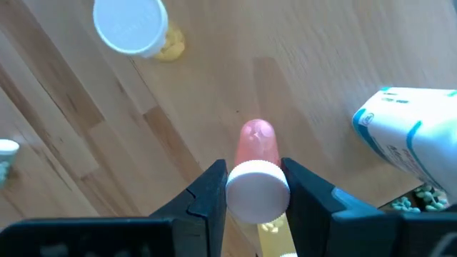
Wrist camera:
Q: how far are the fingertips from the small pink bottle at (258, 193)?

approx 2.4 cm

